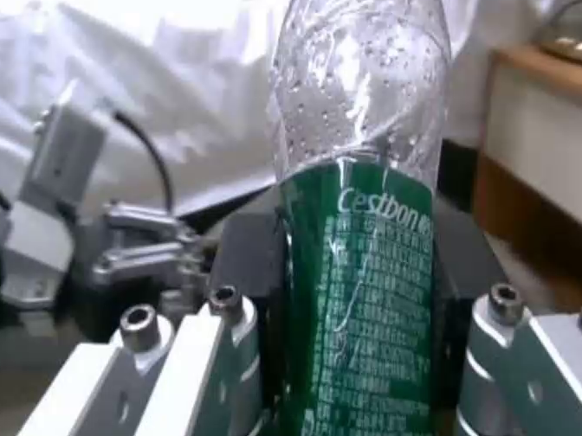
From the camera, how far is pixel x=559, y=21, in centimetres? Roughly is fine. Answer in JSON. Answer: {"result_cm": 82}
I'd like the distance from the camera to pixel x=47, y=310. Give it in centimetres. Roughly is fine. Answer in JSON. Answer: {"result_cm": 25}
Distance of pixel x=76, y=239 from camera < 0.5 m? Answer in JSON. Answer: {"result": true}
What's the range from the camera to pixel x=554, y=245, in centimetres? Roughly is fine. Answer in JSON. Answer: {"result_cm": 102}
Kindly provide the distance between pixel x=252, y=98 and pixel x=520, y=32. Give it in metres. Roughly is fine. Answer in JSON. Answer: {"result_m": 0.55}
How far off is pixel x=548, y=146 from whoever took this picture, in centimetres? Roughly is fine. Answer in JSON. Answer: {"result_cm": 72}
